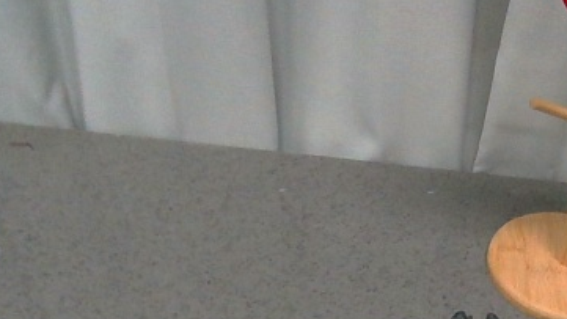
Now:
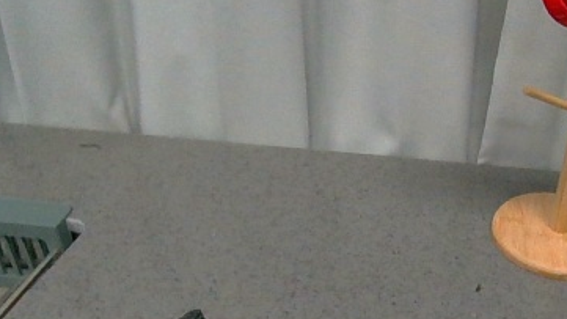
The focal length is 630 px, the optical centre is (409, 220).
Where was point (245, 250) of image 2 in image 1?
[190, 285]
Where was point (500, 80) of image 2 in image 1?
[502, 78]
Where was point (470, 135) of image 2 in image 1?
[465, 139]
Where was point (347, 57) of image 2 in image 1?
[321, 46]
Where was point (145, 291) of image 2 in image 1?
out of view
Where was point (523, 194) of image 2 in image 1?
[526, 214]
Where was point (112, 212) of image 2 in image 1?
[35, 232]
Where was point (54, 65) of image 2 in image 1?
out of view
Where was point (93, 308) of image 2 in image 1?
out of view
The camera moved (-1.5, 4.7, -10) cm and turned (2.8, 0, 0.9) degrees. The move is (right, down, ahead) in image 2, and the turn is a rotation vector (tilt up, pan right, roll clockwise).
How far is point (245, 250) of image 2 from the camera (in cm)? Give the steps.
Same point in image 1: (190, 285)
Lens distortion: small
Corrected for the turn = (190, 285) rotated by (-2.8, 0, -0.9) degrees = (190, 320)
Disparity in y = 320 - 250 = 70 px
Pixels from centre = 320 - 220 = 100 px
Depth = (focal length * move down - pixels from centre * move ahead) / disparity = (630 * 4.7 - 100 * (-10)) / 70 = (2961 - (-1000)) / 70 = 3961 / 70 = 56.6 cm
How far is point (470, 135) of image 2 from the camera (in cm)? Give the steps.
Same point in image 1: (465, 139)
Lens distortion: small
Corrected for the turn = (465, 139) rotated by (-2.8, 0, -0.9) degrees = (464, 169)
Disparity in y = 169 - 135 = 34 px
Pixels from centre = 169 - 220 = -51 px
Depth = (focal length * move down - pixels from centre * move ahead) / disparity = (630 * 4.7 - (-51) * (-10)) / 34 = (2961 - 510) / 34 = 2451 / 34 = 72.1 cm
